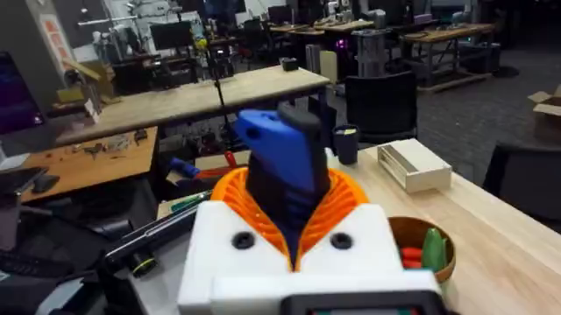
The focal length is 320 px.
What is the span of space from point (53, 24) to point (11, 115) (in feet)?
8.672

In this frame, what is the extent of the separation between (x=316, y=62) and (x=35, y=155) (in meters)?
3.622

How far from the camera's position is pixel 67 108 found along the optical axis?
258.9 centimetres

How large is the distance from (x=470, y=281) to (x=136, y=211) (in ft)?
4.411

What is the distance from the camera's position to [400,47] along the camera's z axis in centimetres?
447.7

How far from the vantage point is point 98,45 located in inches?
167.78

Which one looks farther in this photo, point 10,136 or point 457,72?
point 457,72

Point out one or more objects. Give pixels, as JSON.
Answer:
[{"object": "screwdriver", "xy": [280, 162]}]

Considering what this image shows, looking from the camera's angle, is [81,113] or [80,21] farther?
[80,21]

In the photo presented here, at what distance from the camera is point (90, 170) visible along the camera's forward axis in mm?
1623

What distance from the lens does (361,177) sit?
0.924 meters

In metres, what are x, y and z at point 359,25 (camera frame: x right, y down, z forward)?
(0.978, -1.651, 4.151)

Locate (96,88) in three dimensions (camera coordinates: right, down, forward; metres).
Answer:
(-2.020, -0.693, 3.450)

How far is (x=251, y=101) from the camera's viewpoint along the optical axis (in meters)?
2.595

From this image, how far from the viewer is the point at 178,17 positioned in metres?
4.315

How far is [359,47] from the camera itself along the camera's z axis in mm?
4165

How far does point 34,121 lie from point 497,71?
5.349 metres

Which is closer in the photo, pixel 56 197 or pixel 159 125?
pixel 56 197
